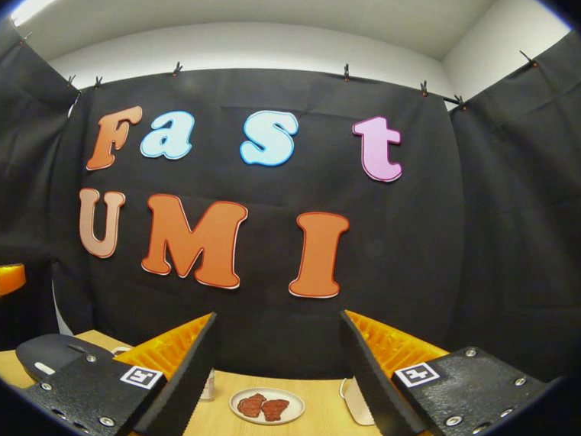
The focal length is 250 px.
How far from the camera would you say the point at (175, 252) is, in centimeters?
72.0 cm

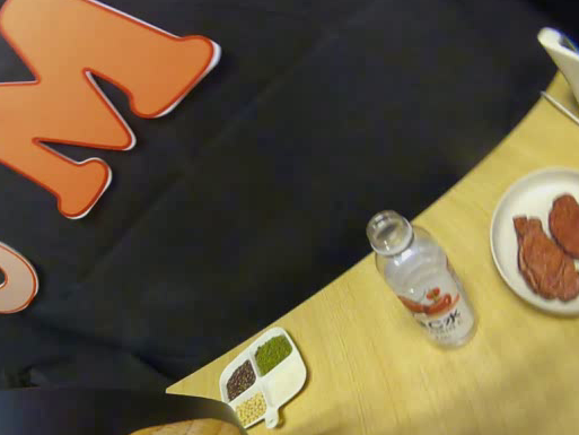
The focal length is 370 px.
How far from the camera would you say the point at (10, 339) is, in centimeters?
55.8 cm

